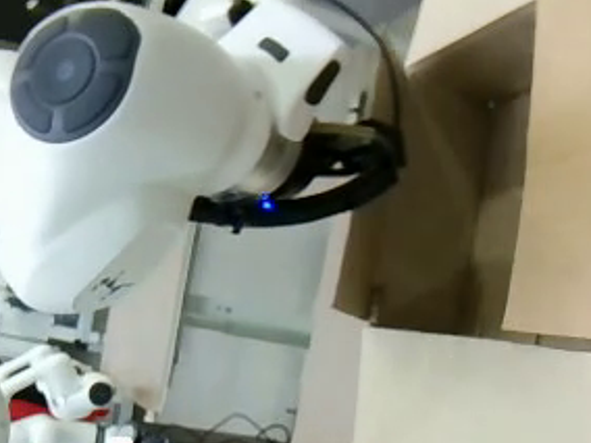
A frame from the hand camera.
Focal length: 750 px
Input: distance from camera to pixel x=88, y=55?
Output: Roughly 0.334 m
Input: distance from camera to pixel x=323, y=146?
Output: Roughly 0.509 m
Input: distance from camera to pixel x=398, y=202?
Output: Roughly 0.703 m
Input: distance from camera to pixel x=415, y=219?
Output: Roughly 0.712 m
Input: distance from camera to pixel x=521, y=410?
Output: Roughly 0.468 m
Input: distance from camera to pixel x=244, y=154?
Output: Roughly 0.412 m
